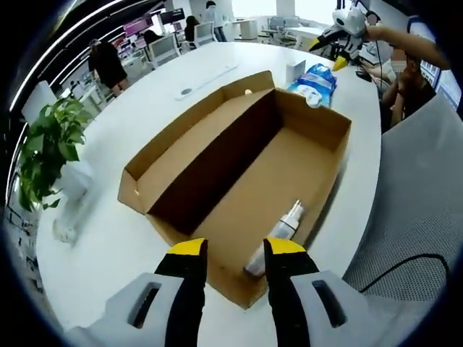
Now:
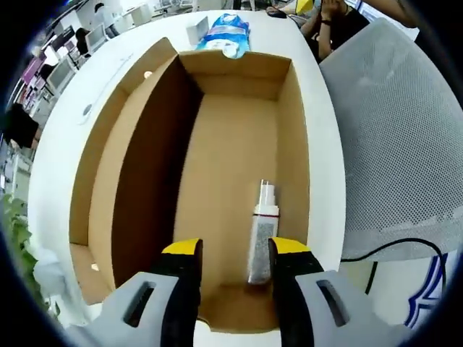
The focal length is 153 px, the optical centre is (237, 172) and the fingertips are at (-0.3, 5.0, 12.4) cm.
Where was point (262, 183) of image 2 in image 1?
[297, 203]
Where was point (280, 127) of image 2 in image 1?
[327, 173]
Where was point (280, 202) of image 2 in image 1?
[302, 221]
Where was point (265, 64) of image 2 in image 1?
[333, 119]
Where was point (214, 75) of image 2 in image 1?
[295, 115]
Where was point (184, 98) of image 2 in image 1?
[267, 123]
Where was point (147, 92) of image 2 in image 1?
[243, 106]
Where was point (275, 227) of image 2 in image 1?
[289, 236]
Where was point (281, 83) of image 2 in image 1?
[340, 138]
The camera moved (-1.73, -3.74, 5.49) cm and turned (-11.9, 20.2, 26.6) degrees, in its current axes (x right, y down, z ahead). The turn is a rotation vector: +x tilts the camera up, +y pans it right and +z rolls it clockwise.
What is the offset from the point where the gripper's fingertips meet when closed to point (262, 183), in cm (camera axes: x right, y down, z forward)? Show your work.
Same point in image 1: (297, 203)
Lens distortion: small
Without the rotation = (297, 203) rotated by (11.9, -20.2, -26.6) degrees = (241, 155)
Disparity in y = 155 − 183 = -28 px
Pixels from centre = 155 − 172 = -17 px
Depth = (focal length × move down − pixels from centre × move ahead) ÷ disparity = (153 × (-3.74) − (-17) × 5.49) ÷ (-28) = (-572.22 − (-93.33)) ÷ (-28) = -478.89 ÷ (-28) = 17.1 cm
Right of the camera = (x − centre x) × depth ÷ focal length = (262 − 237) × 17.1 ÷ 153 = 2.8 cm
Down from the camera = (y − centre y) × depth ÷ focal length = (183 − 172) × 17.1 ÷ 153 = 1.2 cm
From the fingertips = (right, down, depth) − fingertips = (2.8, 1.2, 17.1) − (-0.3, 5.0, 12.4) = (3.1, -3.8, 4.7) cm
Would closing now pinch that exact spot? no
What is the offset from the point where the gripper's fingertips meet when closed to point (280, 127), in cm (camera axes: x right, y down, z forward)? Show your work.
Same point in image 1: (327, 173)
Lens distortion: too large to triangulate
Depth by eye ≈ 20.2 cm
Right of the camera ≈ 6.0 cm
Down from the camera ≈ -6.2 cm
From the fingertips = (right, down, depth) − fingertips = (6.0, -6.2, 20.2) − (-0.3, 5.0, 12.4) = (6.3, -11.2, 7.8) cm
Would closing now pinch that exact spot? no
